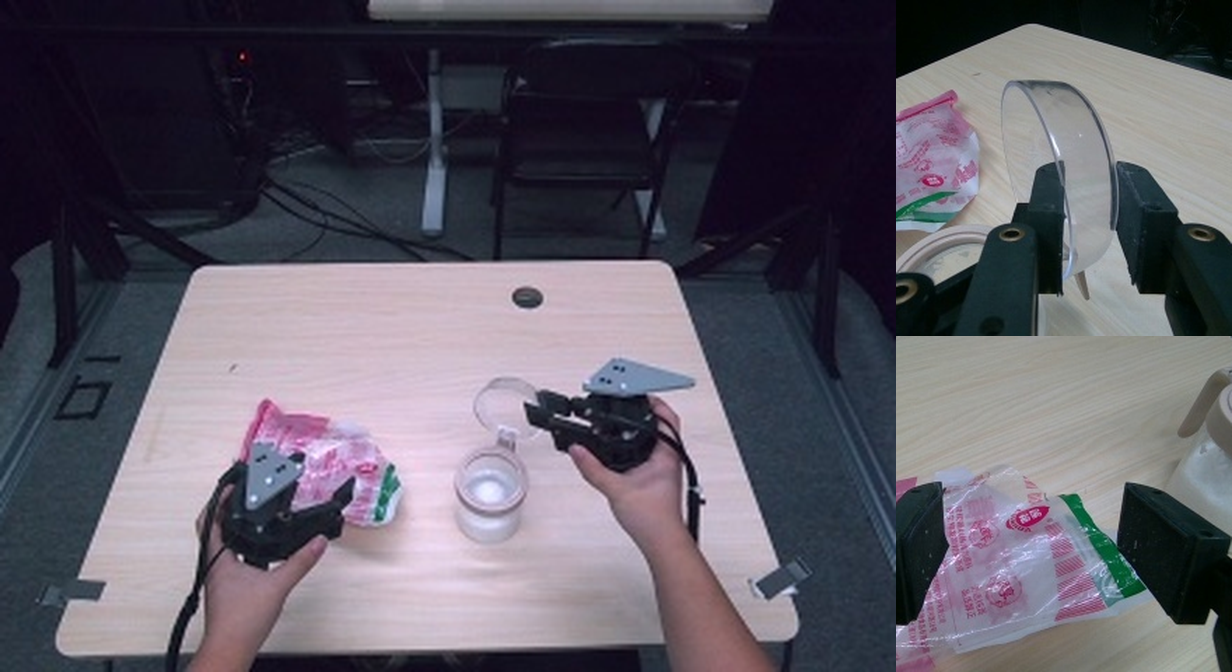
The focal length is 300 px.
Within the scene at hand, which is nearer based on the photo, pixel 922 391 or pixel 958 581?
pixel 958 581

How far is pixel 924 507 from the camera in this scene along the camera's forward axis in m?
0.08

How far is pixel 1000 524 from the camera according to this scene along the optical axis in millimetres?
193

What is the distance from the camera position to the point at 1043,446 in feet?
0.96

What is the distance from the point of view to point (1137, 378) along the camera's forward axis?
0.39 metres

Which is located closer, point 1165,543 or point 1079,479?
point 1165,543

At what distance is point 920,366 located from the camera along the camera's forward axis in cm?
36.2

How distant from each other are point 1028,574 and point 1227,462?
0.432ft

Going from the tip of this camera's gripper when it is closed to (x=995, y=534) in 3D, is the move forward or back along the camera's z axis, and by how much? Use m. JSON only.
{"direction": "forward", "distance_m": 0.076}

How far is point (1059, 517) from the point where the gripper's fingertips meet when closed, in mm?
80

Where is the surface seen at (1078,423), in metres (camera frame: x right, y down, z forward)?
(0.014, -0.083, 0.318)

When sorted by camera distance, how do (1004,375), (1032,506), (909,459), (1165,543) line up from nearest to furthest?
1. (1165,543)
2. (1032,506)
3. (909,459)
4. (1004,375)

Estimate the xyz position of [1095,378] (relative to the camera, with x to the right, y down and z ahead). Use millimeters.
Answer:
(37, -152, 378)

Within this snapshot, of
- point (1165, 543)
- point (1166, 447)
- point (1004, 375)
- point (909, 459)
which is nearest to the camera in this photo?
point (1165, 543)

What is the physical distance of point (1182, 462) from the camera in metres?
0.24

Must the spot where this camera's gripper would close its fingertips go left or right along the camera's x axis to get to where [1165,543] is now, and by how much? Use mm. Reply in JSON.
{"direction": "right", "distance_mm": 36}

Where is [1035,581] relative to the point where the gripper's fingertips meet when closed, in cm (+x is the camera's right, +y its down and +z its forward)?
(-0.7, 3.6, 5.2)

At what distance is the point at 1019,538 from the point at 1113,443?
0.16 meters

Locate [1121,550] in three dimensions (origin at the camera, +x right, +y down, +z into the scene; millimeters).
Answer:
(20, 17, 115)

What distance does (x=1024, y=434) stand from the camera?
0.30 meters

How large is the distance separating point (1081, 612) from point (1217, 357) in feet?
1.38

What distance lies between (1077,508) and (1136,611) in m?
0.08

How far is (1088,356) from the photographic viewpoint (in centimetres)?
41.2

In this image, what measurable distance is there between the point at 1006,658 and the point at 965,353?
377 mm

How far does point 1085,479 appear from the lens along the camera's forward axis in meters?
0.27

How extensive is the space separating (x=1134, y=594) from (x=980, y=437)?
8.11 inches

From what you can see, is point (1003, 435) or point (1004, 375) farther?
point (1004, 375)
